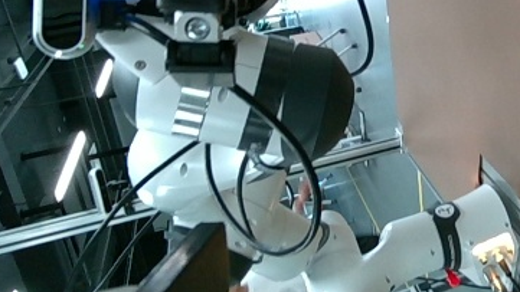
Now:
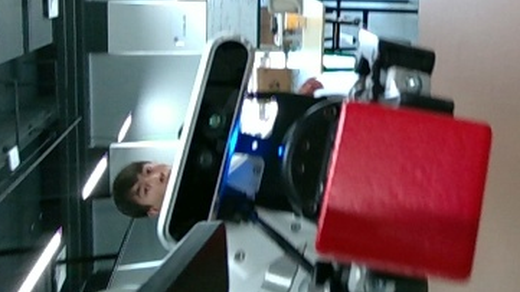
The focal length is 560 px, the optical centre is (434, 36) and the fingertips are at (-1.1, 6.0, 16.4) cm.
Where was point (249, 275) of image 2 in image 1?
[155, 82]
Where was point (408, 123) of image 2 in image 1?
out of view
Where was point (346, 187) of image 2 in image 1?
out of view
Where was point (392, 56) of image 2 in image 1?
out of view
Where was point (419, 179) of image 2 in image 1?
out of view
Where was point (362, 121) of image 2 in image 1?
out of view
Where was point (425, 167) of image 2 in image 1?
out of view
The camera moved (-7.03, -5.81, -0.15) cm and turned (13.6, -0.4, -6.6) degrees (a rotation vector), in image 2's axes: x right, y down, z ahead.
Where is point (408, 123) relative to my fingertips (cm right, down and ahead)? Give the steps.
Same point in image 1: out of view, so can't triangulate
Depth by eye ≈ 18.3 cm
Right of the camera = (x - centre x) · depth / focal length = (408 - 434) · 18.3 / 560 = -0.8 cm
Down from the camera = (y - centre y) · depth / focal length = (123 - 36) · 18.3 / 560 = 2.8 cm
From the fingertips = (right, down, depth) - fingertips = (-0.8, 2.8, 18.3) - (-1.1, 6.0, 16.4) = (0.3, -3.2, 1.9) cm
Between the fingers? no
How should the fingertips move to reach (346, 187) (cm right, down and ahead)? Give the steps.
Same point in image 1: out of view, so can't triangulate
Depth by eye ≈ 17.9 cm
Right of the camera = (x - centre x) · depth / focal length = (346 - 434) · 17.9 / 560 = -2.8 cm
Down from the camera = (y - centre y) · depth / focal length = (187 - 36) · 17.9 / 560 = 4.8 cm
From the fingertips = (right, down, depth) - fingertips = (-2.8, 4.8, 17.9) - (-1.1, 6.0, 16.4) = (-1.7, -1.2, 1.5) cm
Between the fingers? no
